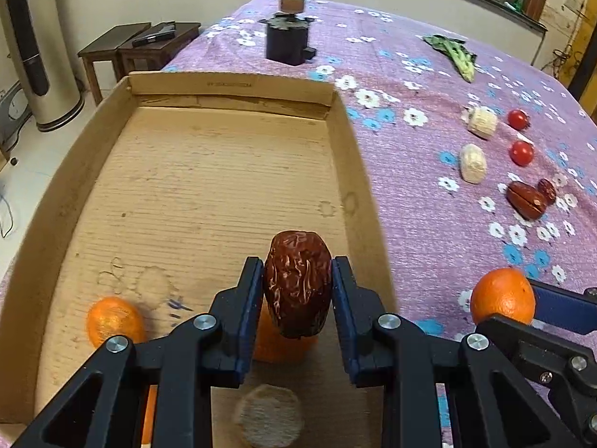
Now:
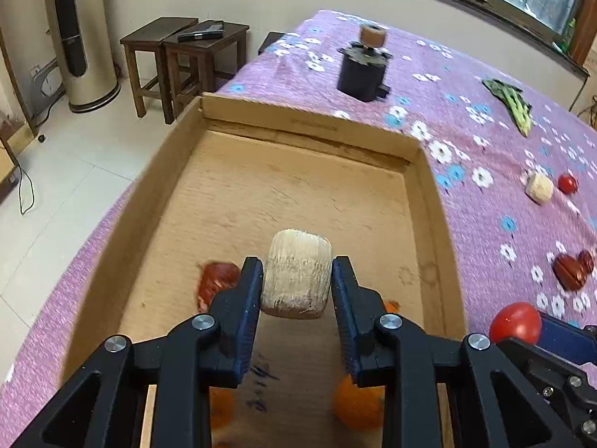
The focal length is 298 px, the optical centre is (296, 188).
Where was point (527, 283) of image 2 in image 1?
[475, 212]
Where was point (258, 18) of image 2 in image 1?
[209, 14]
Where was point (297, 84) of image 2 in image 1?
[224, 57]
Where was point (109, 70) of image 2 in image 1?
[71, 85]
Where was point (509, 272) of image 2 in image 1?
[451, 202]
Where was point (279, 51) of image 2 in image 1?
[210, 34]
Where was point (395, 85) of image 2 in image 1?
[325, 49]
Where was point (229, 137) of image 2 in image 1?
[157, 109]
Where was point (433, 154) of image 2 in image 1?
[360, 101]
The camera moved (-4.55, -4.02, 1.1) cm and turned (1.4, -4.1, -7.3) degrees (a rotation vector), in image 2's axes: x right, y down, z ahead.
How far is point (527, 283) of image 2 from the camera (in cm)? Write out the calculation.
In image 1: (475, 212)
Lens distortion: too large to triangulate
Estimated depth ~ 20.3 cm
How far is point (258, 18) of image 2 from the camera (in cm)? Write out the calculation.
In image 1: (209, 14)
Lens distortion: too large to triangulate
Estimated depth ~ 127.1 cm
